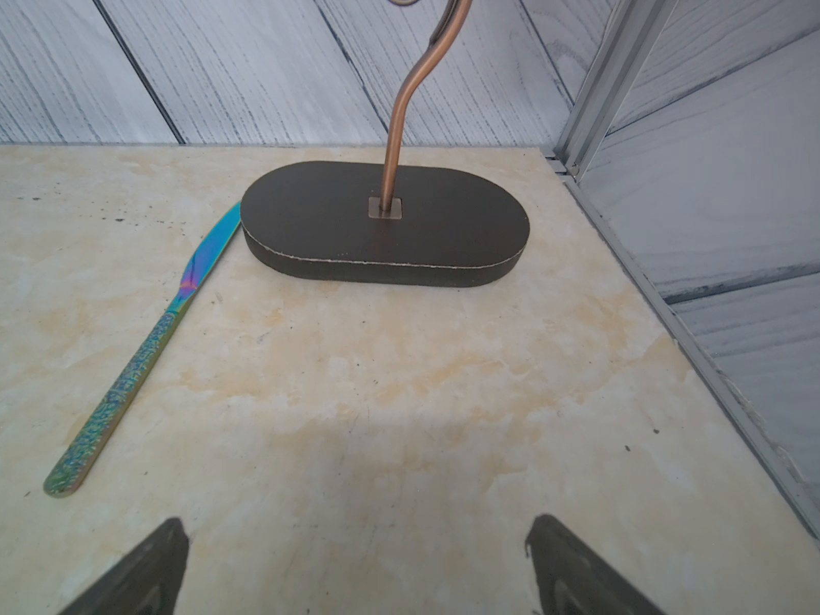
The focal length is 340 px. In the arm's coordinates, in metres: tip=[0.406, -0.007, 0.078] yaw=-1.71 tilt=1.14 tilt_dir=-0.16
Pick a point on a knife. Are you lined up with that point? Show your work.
Knife: pixel (131, 373)
Going straight down, the gripper lands at: (355, 557)
Gap right in the image ≈ -0.121 m
Gap up in the image ≈ 0.075 m
Image right, in the arm's axes = (cos(yaw), sin(yaw)) = (cos(-1.71), sin(-1.71)) = (-0.139, -0.990)
Image up, in the arm's axes = (-sin(yaw), cos(yaw)) = (0.990, -0.139)
Move = gap right × image right + gap up × image up = -0.121 × (-0.139, -0.990) + 0.075 × (0.990, -0.139) = (0.091, 0.109) m
Target = tip + move = (0.406, -0.007) + (0.091, 0.109) = (0.497, 0.102) m
Distance to move = √(0.091² + 0.109²) = 0.142 m
Lined up (within 0.02 m)? 0.142 ≥ 0.02, so no
